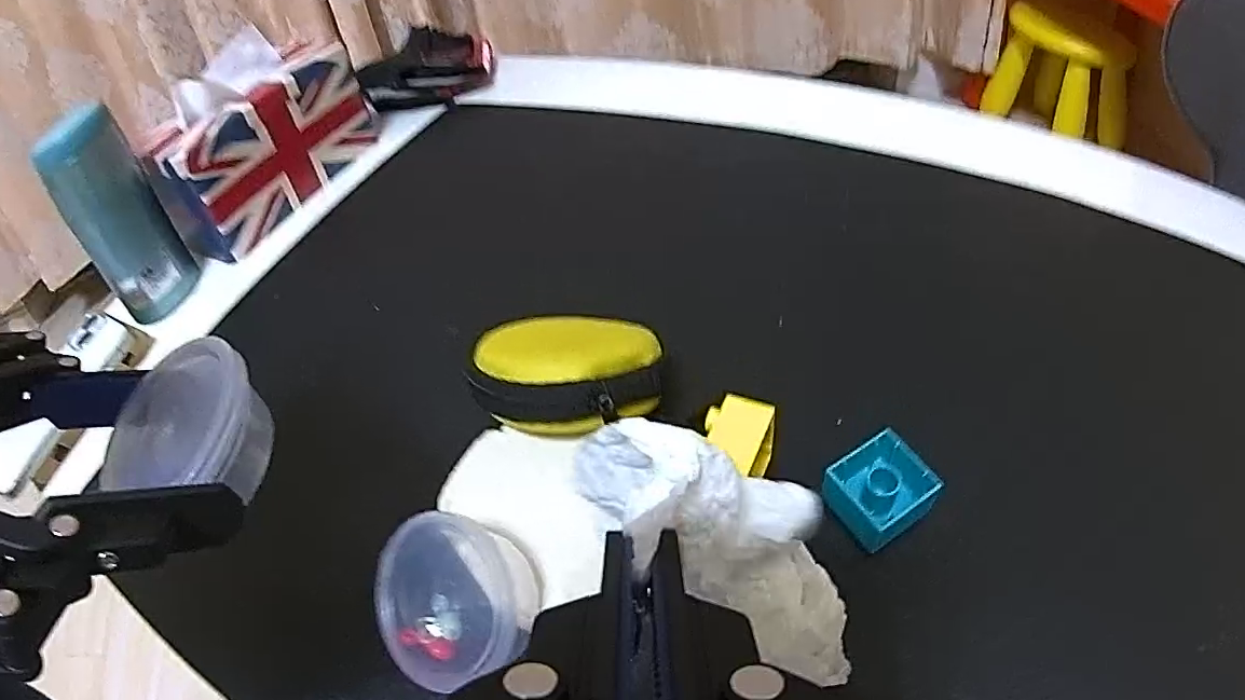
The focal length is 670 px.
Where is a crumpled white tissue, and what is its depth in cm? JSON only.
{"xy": [739, 541], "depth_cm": 13.9}
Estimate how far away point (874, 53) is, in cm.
115.7
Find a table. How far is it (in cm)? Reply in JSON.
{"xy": [1009, 296], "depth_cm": 30.5}
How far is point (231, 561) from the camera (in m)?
0.257
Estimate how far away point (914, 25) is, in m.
1.104
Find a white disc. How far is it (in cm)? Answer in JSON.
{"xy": [512, 495], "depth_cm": 24.0}
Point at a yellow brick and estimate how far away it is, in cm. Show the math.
Location: (744, 430)
Edges: (704, 426), (772, 442)
Size in pixels = sqrt((772 - 704)**2 + (442 - 426)**2) = 70 px
Real size ~ 2.5 cm
Distance = focal length * real size / size in pixels = 670 * 2.5 / 70 = 23.9 cm
